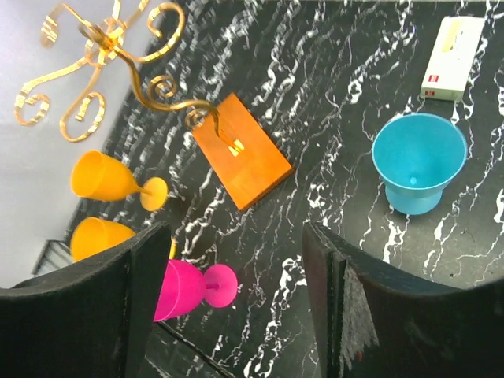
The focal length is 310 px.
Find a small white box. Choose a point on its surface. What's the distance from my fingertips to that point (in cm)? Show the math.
Where the fingertips would meet: at (235, 226), depth ≈ 14.9 cm
Small white box: at (453, 57), depth ≈ 43.6 cm
Forward = object depth − fingertip depth = 43.6 − 14.9 = 28.7 cm
Right of the fingertips ≈ 29.4 cm
Down from the fingertips ≈ -20.9 cm
Straight-line distance = √(forward² + right² + down²) = √(28.7² + 29.4² + (-20.9)²) = 46.1 cm
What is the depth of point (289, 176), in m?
0.544
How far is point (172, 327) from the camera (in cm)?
57.7
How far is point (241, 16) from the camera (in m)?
0.684
